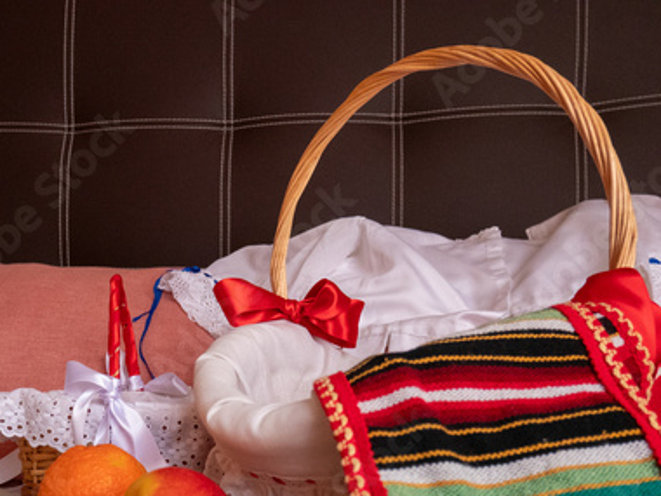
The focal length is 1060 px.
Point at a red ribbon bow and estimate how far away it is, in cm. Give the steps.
Position in the image: (301, 312)
Opposite edges: (216, 296), (359, 319)
Span in the image = sqrt((359 - 216)^2 + (319 - 296)^2) = 145 px
Physical span: about 11.8 cm
Distance from the camera = focal length * physical span / span in the image = 1060 * 11.8 / 145 = 86.3 cm
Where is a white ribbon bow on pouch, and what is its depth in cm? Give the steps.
Position in the image: (117, 409)
Opposite edges: (65, 376), (166, 463)
Span in the image = sqrt((166 - 65)^2 + (463 - 376)^2) = 133 px
Physical span: about 9.8 cm
Distance from the camera = focal length * physical span / span in the image = 1060 * 9.8 / 133 = 78.1 cm
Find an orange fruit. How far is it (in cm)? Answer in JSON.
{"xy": [86, 486], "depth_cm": 68.6}
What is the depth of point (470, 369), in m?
0.632
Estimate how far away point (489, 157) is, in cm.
107.6
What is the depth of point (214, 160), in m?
1.149
